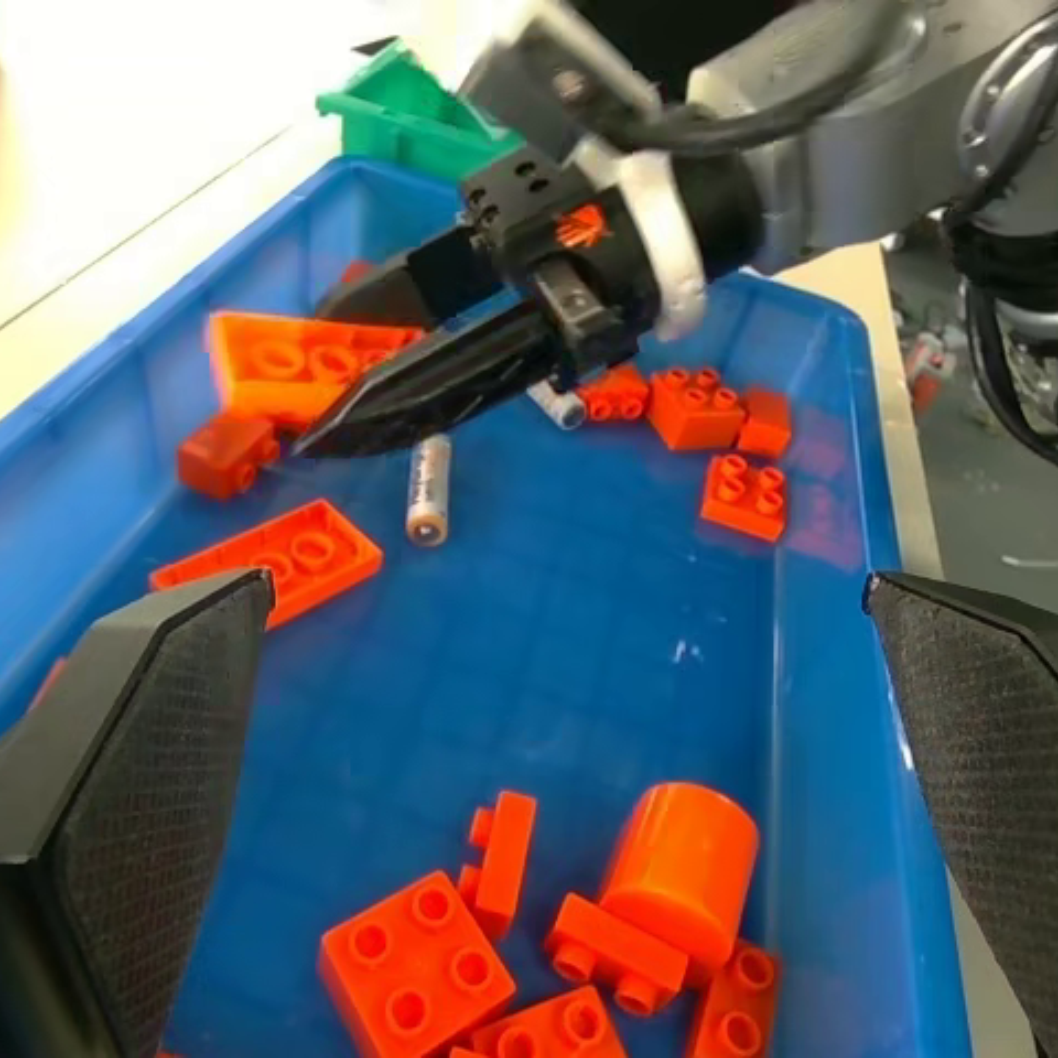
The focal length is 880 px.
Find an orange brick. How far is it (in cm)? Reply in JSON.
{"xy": [411, 970], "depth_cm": 17.4}
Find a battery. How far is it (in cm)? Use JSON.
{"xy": [430, 474], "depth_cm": 28.1}
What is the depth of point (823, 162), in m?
0.21
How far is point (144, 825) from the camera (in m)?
0.07
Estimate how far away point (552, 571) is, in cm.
28.3
